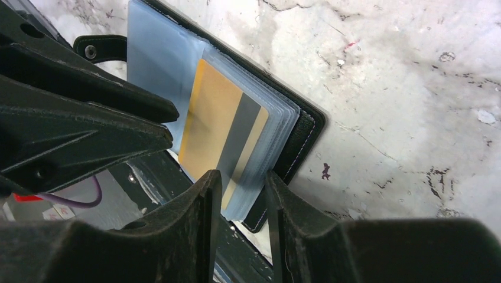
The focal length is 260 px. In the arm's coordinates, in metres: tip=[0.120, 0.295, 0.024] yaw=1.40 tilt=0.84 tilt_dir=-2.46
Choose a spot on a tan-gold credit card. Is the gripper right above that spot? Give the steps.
Tan-gold credit card: pixel (227, 118)
Going straight down, the gripper lands at: (243, 175)
Gap right in the picture ≈ -0.010 m
Gap up in the picture ≈ 0.033 m
Picture right, in the arm's axes = (cos(yaw), sin(yaw)) = (cos(1.40), sin(1.40)) = (0.170, 0.985)
Picture up, in the arm's axes = (-sin(yaw), cos(yaw)) = (-0.985, 0.170)
Move = gap right × picture right + gap up × picture up = -0.010 × (0.170, 0.985) + 0.033 × (-0.985, 0.170) = (-0.034, -0.004) m
Goal = tip + move = (0.120, 0.295) + (-0.034, -0.004) = (0.086, 0.291) m
Distance to move = √((-0.034)² + (-0.004)²) = 0.034 m
Lined up (within 0.02 m)? 0.034 ≥ 0.02, so no
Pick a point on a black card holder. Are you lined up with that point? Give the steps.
Black card holder: pixel (310, 124)
Going straight down, the gripper lands at: (243, 175)
Gap right in the picture ≈ 0.035 m
Gap up in the picture ≈ 0.034 m
Picture right, in the arm's axes = (cos(yaw), sin(yaw)) = (cos(1.40), sin(1.40)) = (0.170, 0.985)
Picture up, in the arm's axes = (-sin(yaw), cos(yaw)) = (-0.985, 0.170)
Move = gap right × picture right + gap up × picture up = 0.035 × (0.170, 0.985) + 0.034 × (-0.985, 0.170) = (-0.028, 0.040) m
Goal = tip + move = (0.120, 0.295) + (-0.028, 0.040) = (0.092, 0.335) m
Distance to move = √((-0.028)² + 0.040²) = 0.049 m
Lined up (within 0.02 m)? 0.049 ≥ 0.02, so no
